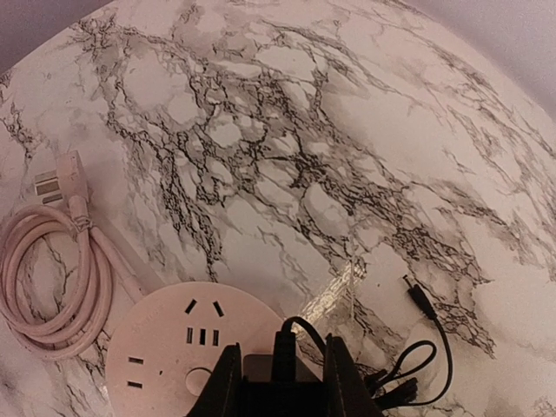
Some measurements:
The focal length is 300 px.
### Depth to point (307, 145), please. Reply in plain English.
About 192mm from the camera.

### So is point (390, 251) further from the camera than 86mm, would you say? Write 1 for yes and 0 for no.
1

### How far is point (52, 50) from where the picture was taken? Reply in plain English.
It's about 224mm away.

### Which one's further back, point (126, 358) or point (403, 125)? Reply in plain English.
Probably point (403, 125).

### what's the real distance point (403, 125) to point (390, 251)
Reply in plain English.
~99mm

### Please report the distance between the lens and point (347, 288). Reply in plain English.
That's 160mm.

